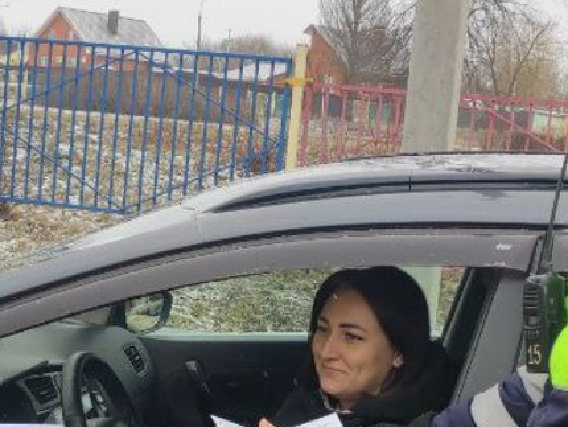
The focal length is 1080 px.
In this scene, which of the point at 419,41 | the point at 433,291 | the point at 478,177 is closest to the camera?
the point at 478,177

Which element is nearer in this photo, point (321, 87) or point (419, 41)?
point (419, 41)

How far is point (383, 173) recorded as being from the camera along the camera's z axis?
2.38 meters

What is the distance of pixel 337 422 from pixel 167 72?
397 inches

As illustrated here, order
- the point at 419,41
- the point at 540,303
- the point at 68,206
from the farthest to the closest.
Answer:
the point at 68,206, the point at 419,41, the point at 540,303

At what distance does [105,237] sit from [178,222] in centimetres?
26

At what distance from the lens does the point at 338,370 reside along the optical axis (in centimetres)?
257

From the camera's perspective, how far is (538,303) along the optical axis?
5.96 feet

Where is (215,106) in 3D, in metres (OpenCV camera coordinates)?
(-0.78, -1.22, 12.48)

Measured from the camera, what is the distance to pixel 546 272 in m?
1.92

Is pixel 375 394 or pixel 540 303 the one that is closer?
pixel 540 303

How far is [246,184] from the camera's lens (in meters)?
2.59

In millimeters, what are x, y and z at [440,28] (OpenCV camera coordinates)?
(769, -906, 5420)

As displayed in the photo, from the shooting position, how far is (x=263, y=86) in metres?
12.2

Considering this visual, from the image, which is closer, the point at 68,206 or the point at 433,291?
the point at 433,291

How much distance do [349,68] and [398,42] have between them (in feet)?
6.67

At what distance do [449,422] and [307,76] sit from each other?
34.2 ft

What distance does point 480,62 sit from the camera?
28.6 metres

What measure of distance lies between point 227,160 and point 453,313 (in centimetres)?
1017

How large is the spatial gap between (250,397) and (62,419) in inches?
41.7

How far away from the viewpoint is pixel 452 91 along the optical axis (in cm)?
547

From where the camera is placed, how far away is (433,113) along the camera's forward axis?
5467mm

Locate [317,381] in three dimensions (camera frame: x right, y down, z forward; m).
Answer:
(0.09, 0.43, 2.72)
